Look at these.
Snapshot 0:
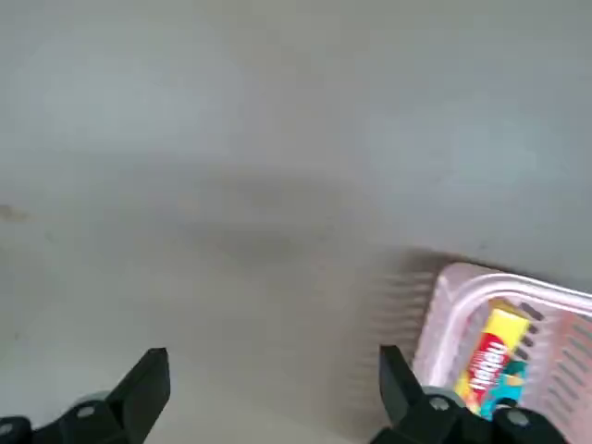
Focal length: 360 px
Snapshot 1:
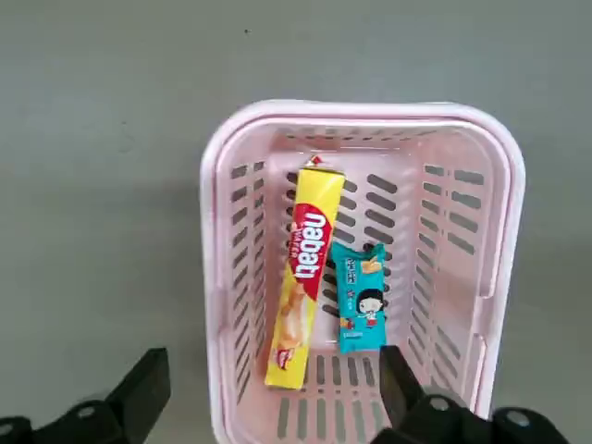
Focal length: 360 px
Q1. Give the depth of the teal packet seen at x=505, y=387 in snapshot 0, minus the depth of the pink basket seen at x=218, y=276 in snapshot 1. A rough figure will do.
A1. 186 millimetres

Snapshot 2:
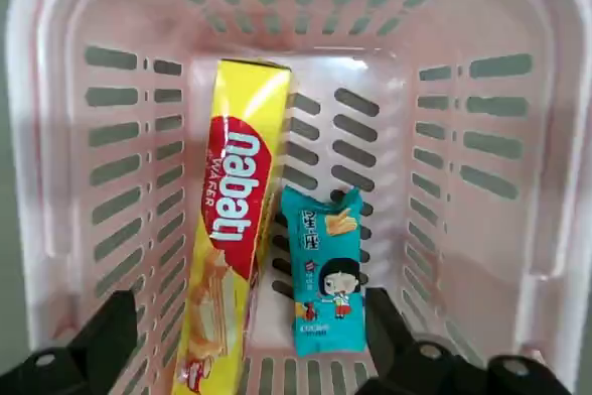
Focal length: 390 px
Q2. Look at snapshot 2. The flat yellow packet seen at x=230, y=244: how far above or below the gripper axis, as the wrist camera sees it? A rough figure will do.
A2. Up 5 millimetres

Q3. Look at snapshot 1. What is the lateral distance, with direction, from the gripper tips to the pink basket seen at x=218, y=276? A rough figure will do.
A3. Left 45 millimetres

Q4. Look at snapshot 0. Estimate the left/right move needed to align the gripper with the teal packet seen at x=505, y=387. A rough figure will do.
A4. Right 257 millimetres

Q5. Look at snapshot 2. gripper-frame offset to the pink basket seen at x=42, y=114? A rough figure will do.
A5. Left 71 millimetres, up 71 millimetres and back 15 millimetres

